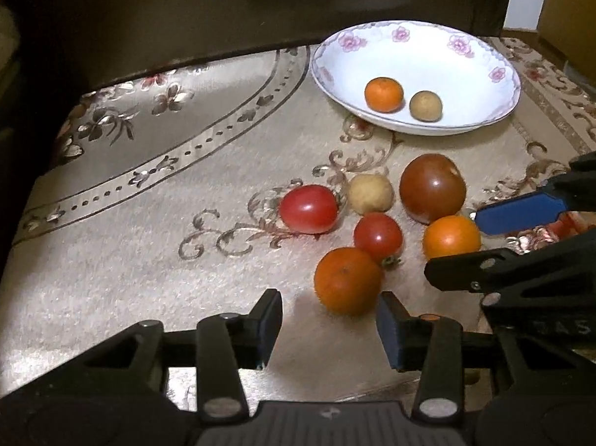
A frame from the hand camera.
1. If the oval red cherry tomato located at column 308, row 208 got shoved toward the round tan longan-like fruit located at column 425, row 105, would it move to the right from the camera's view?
yes
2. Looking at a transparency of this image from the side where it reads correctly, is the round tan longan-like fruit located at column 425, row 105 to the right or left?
right
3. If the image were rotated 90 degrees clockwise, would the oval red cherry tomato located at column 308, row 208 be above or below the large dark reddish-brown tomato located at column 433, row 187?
above
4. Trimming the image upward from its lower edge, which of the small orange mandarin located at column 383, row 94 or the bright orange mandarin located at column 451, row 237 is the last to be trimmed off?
the small orange mandarin
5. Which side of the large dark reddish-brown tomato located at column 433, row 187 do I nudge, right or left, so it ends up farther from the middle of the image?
left
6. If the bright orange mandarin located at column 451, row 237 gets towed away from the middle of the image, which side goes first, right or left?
right
